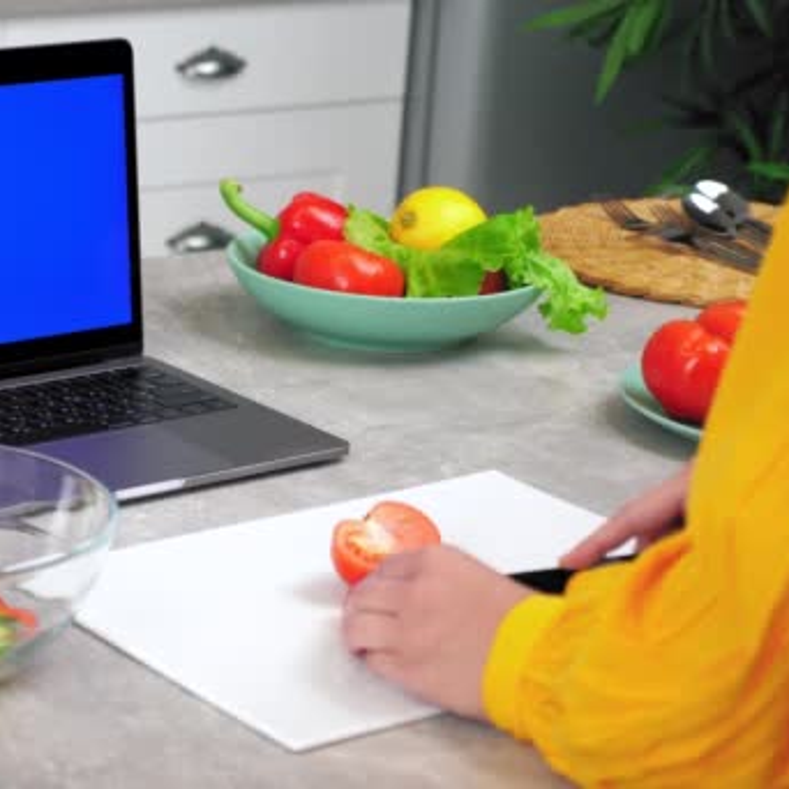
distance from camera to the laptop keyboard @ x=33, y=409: 71.4 inches
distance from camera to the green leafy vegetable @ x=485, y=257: 76.9 inches
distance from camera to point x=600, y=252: 86.5 inches
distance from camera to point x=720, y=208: 87.1 inches
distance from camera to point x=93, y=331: 75.2 inches
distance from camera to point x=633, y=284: 84.0 inches
